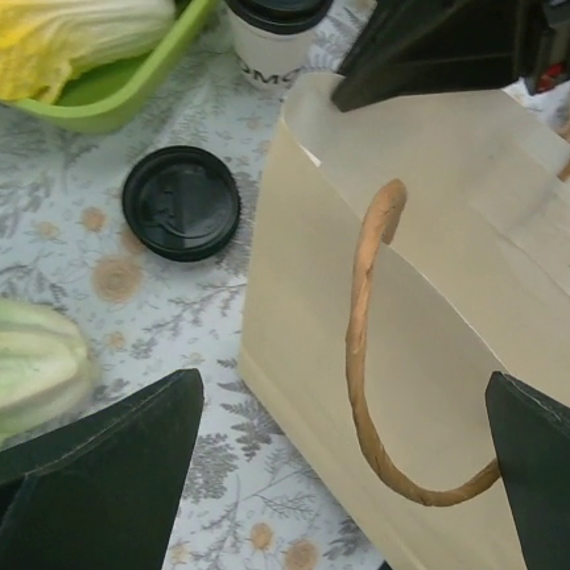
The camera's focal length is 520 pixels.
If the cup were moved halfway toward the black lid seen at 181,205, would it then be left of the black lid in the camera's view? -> no
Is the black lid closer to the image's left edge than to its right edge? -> yes
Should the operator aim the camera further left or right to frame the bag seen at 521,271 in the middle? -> right
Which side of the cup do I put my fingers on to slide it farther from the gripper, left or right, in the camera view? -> right
